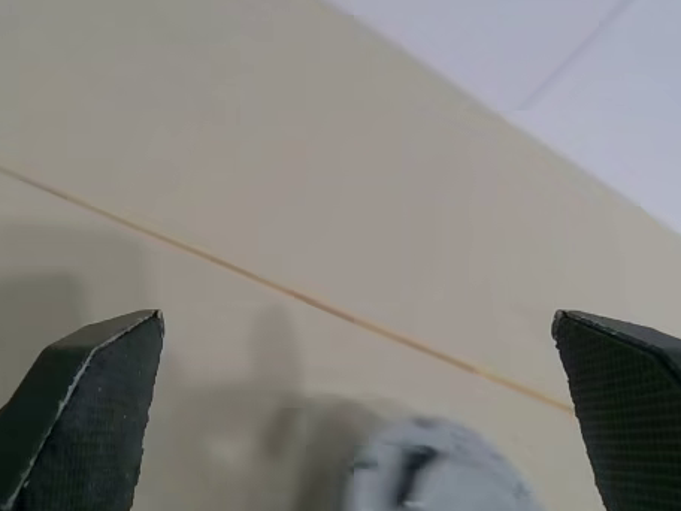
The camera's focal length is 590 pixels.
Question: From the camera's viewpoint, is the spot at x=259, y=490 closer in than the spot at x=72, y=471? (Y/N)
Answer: N.

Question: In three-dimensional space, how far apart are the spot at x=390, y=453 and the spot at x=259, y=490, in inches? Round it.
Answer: About 2 inches, straight-line.

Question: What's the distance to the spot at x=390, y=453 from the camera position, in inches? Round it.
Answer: It's 8 inches away.

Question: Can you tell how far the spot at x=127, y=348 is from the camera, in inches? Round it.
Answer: It's about 3 inches away.

